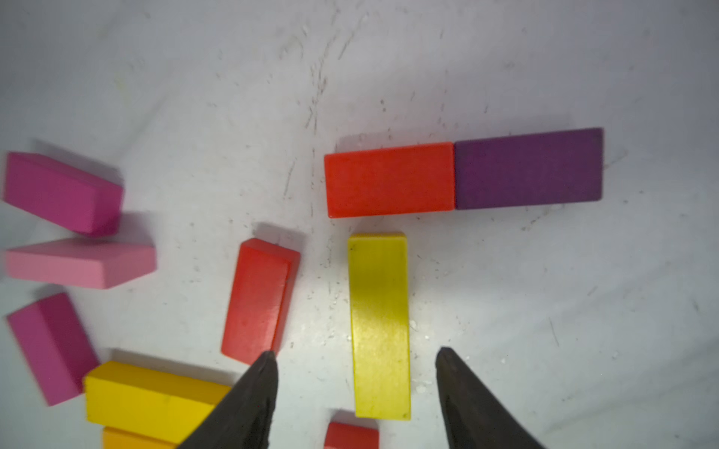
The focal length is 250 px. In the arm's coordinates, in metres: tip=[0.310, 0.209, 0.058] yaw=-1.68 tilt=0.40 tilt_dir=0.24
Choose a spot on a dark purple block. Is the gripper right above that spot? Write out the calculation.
Dark purple block: pixel (527, 168)
Spot straight below the gripper: (365, 323)
Error right in the picture ≈ 0.070 m
Error up in the picture ≈ 0.071 m
Picture right, in the arm's axes = (cos(yaw), sin(yaw)) = (cos(-1.68), sin(-1.68)) = (-0.109, -0.994)
Picture up, in the arm's axes = (-sin(yaw), cos(yaw)) = (0.994, -0.109)
Move = error right * picture right + error up * picture up = 0.070 * (-0.109, -0.994) + 0.071 * (0.994, -0.109) = (0.063, -0.077) m
Goal = tip + move = (0.310, 0.209) + (0.063, -0.077) = (0.373, 0.132) m
Length of the move = sqrt(0.063^2 + (-0.077)^2) = 0.099 m
Lined up (within 0.02 m)? 0.099 >= 0.02, so no
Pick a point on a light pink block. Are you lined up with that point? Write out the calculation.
Light pink block: pixel (78, 262)
Spot straight below the gripper: (365, 323)
Error right in the picture ≈ -0.143 m
Error up in the picture ≈ 0.027 m
Picture right, in the arm's axes = (cos(yaw), sin(yaw)) = (cos(-1.68), sin(-1.68)) = (-0.109, -0.994)
Picture up, in the arm's axes = (-sin(yaw), cos(yaw)) = (0.994, -0.109)
Move = error right * picture right + error up * picture up = -0.143 * (-0.109, -0.994) + 0.027 * (0.994, -0.109) = (0.042, 0.139) m
Goal = tip + move = (0.310, 0.209) + (0.042, 0.139) = (0.352, 0.348) m
Length of the move = sqrt(0.042^2 + 0.139^2) = 0.145 m
Lined up (within 0.02 m)? 0.145 >= 0.02, so no
